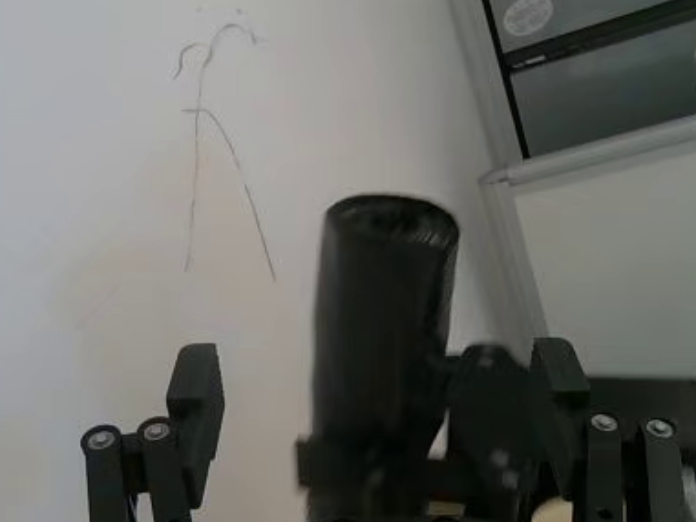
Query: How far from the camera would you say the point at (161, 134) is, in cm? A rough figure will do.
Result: 40cm
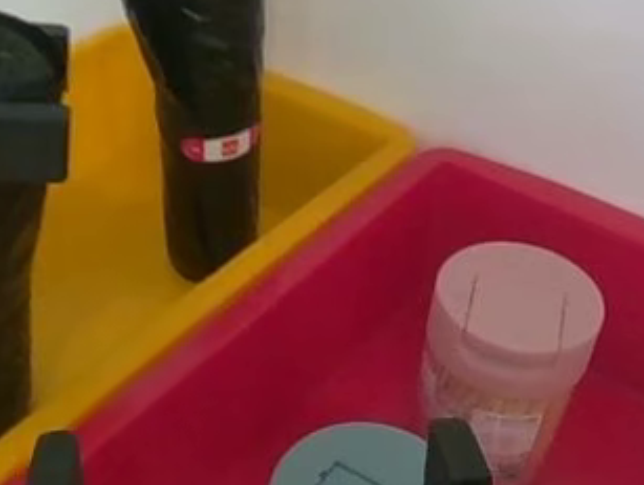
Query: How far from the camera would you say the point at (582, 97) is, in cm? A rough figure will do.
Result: 30cm
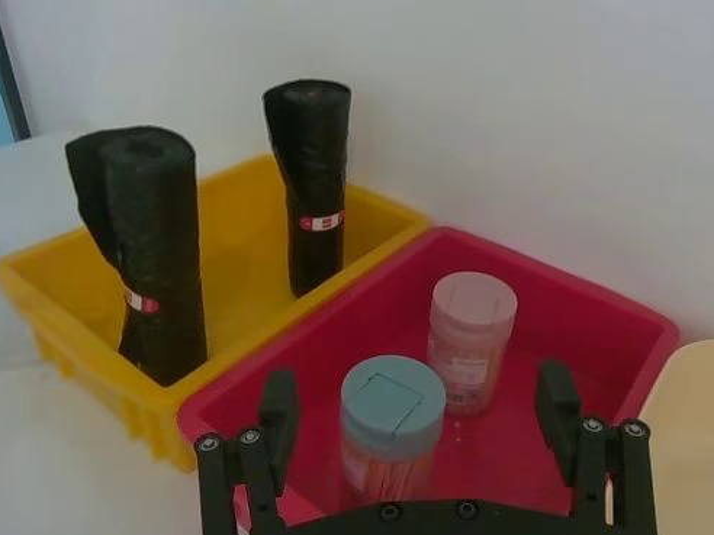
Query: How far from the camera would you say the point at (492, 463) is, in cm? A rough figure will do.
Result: 33cm
